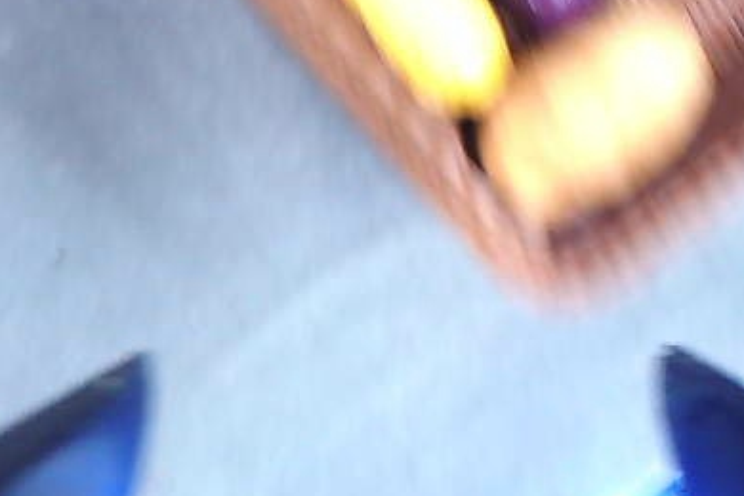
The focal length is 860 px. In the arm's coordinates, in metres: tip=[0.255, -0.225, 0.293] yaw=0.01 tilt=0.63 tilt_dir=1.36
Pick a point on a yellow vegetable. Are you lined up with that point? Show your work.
Yellow vegetable: pixel (426, 12)
Where the gripper would land if it went straight down: (311, 410)
Gap right in the picture ≈ 0.034 m
Gap up in the picture ≈ 0.148 m
Picture right, in the arm's axes = (cos(yaw), sin(yaw)) = (cos(0.01), sin(0.01)) = (1.000, 0.010)
Picture up, in the arm's axes = (-sin(yaw), cos(yaw)) = (-0.010, 1.000)
Move = gap right * picture right + gap up * picture up = 0.034 * (1.000, 0.010) + 0.148 * (-0.010, 1.000) = (0.033, 0.148) m
Goal = tip + move = (0.255, -0.225) + (0.033, 0.148) = (0.288, -0.077) m
Length of the move = sqrt(0.033^2 + 0.148^2) = 0.152 m
Lined up (within 0.02 m)? 0.152 >= 0.02, so no
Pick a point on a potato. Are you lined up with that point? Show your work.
Potato: pixel (634, 67)
Where the gripper would land if it went straight down: (311, 410)
Gap right in the picture ≈ 0.106 m
Gap up in the picture ≈ 0.119 m
Picture right, in the arm's axes = (cos(yaw), sin(yaw)) = (cos(0.01), sin(0.01)) = (1.000, 0.010)
Picture up, in the arm's axes = (-sin(yaw), cos(yaw)) = (-0.010, 1.000)
Move = gap right * picture right + gap up * picture up = 0.106 * (1.000, 0.010) + 0.119 * (-0.010, 1.000) = (0.105, 0.120) m
Goal = tip + move = (0.255, -0.225) + (0.105, 0.120) = (0.360, -0.105) m
Length of the move = sqrt(0.105^2 + 0.120^2) = 0.159 m
Lined up (within 0.02 m)? 0.159 >= 0.02, so no
